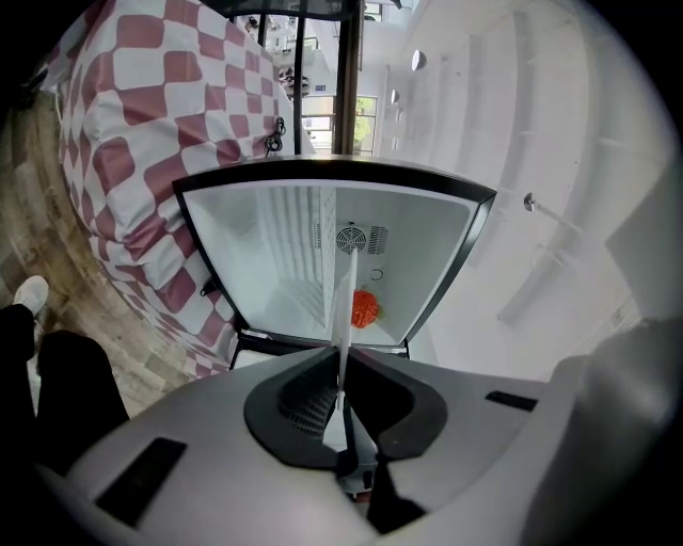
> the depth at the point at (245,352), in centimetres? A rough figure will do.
31cm
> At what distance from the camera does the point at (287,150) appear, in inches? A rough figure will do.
21in
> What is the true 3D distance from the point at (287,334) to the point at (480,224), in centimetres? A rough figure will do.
45cm
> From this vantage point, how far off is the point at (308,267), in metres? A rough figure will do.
0.50m
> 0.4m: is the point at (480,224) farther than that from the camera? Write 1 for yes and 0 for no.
0
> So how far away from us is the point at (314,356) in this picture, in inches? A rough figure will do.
4in
